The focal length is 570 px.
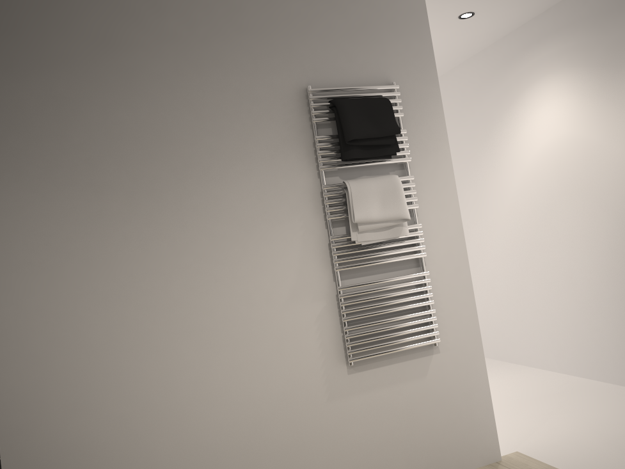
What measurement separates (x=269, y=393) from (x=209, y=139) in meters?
1.13

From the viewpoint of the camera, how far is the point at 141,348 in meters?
2.30

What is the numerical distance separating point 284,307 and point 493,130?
9.11 ft

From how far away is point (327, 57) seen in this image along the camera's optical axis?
8.75 feet

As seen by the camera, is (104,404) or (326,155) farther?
(326,155)

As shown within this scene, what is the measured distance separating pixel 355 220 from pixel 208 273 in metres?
0.68

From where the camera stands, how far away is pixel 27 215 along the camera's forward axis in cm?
219

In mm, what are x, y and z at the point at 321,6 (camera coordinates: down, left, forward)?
(-1090, -43, 2677)

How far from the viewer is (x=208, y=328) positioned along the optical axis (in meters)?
2.39

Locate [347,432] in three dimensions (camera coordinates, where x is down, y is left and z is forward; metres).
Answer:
(0.88, -0.15, 2.56)

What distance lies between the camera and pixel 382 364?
2.64 m

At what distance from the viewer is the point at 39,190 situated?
7.27 ft

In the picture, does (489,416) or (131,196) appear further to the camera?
(489,416)

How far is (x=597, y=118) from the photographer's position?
3.55m

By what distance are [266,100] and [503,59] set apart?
2.50 m

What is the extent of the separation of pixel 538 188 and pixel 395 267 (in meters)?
1.96

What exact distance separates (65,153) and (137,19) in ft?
2.14

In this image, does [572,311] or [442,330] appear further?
[572,311]

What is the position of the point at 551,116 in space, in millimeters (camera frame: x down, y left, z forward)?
(-820, -1658, 3899)

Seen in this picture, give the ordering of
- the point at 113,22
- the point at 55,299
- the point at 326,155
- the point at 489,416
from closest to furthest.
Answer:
the point at 55,299, the point at 113,22, the point at 326,155, the point at 489,416

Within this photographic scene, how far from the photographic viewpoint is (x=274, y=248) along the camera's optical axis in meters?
2.51

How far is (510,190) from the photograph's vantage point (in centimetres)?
441

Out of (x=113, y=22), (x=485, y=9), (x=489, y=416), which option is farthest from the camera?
(x=485, y=9)
